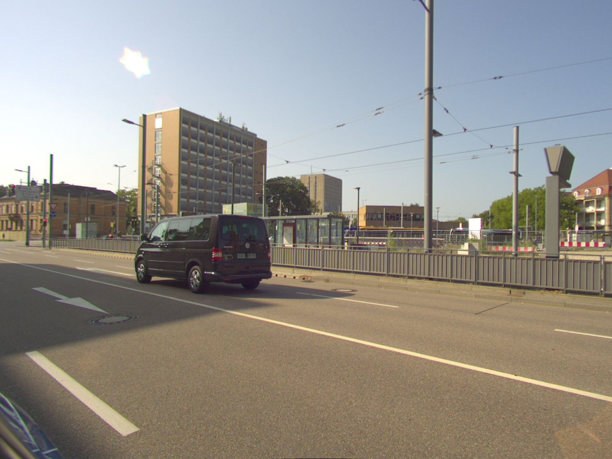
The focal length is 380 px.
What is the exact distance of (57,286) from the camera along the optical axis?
10953 millimetres

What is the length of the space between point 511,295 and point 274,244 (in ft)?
19.9

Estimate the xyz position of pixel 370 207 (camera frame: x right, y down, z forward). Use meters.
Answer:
(13.06, -4.20, 76.02)

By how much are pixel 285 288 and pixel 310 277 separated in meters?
2.74

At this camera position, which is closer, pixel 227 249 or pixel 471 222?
pixel 227 249

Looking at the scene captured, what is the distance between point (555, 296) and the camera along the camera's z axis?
29.4 feet

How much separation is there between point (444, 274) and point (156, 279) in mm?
8286

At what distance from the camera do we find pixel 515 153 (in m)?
19.2

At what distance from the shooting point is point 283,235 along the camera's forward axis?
9746 mm

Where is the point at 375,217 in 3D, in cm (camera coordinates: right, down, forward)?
(1405, -233, 7599)

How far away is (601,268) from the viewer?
8473mm

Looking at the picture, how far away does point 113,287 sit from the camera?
1044 centimetres

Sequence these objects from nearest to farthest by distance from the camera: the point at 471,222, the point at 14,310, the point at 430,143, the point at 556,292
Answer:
1. the point at 14,310
2. the point at 556,292
3. the point at 430,143
4. the point at 471,222

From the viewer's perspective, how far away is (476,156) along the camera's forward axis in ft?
66.6

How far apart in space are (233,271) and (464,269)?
6440mm

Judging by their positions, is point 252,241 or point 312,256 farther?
point 312,256

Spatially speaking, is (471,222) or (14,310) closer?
(14,310)

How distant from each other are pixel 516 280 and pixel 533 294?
54 cm

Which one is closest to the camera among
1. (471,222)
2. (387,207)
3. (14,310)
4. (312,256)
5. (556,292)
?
(14,310)

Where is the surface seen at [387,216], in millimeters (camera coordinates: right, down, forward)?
(16477, -2582, 76201)

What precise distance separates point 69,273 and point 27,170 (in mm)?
39764

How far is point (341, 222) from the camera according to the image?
1289 inches

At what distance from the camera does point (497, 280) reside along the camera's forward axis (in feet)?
32.9
